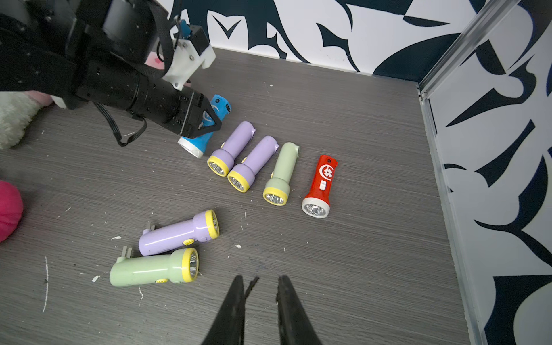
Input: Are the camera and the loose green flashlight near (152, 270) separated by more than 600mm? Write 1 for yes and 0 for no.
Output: 0
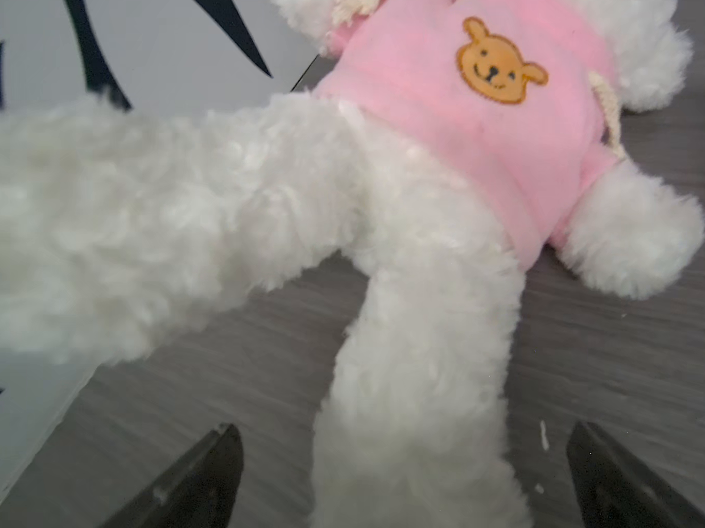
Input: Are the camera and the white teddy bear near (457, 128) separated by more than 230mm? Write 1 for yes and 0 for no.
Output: 0
